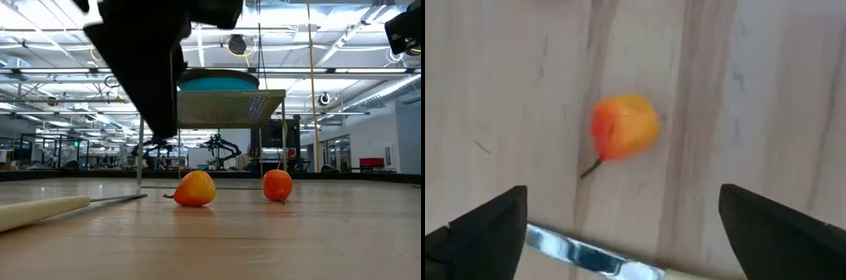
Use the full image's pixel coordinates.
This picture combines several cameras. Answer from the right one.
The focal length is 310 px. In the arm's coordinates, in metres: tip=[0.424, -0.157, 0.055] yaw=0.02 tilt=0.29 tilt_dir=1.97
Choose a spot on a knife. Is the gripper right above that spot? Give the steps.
Knife: at (591, 254)
Spot straight below the gripper: (625, 171)
Gap right in the picture: about -0.017 m
Gap up in the picture: about -0.044 m
Picture right, in the arm's axes = (cos(yaw), sin(yaw)) = (cos(0.02), sin(0.02)) = (1.000, 0.020)
Picture up, in the arm's axes = (-sin(yaw), cos(yaw)) = (-0.020, 1.000)
Move = gap right * picture right + gap up * picture up = -0.017 * (1.000, 0.020) + (-0.044) * (-0.020, 1.000) = (-0.016, -0.044) m
Goal = tip + move = (0.424, -0.157) + (-0.016, -0.044) = (0.408, -0.201) m
Length of the move = sqrt((-0.016)^2 + (-0.044)^2) = 0.047 m
Lined up (within 0.02 m)? 0.047 >= 0.02, so no
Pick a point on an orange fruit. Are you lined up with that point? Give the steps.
Orange fruit: at (622, 127)
Spot straight below the gripper: (625, 171)
Gap right in the picture: about -0.001 m
Gap up in the picture: about 0.023 m
Picture right, in the arm's axes = (cos(yaw), sin(yaw)) = (cos(0.02), sin(0.02)) = (1.000, 0.020)
Picture up, in the arm's axes = (-sin(yaw), cos(yaw)) = (-0.020, 1.000)
Move = gap right * picture right + gap up * picture up = -0.001 * (1.000, 0.020) + 0.023 * (-0.020, 1.000) = (-0.001, 0.023) m
Goal = tip + move = (0.424, -0.157) + (-0.001, 0.023) = (0.423, -0.134) m
Length of the move = sqrt((-0.001)^2 + 0.023^2) = 0.023 m
Lined up (within 0.02 m)? 0.023 >= 0.02, so no
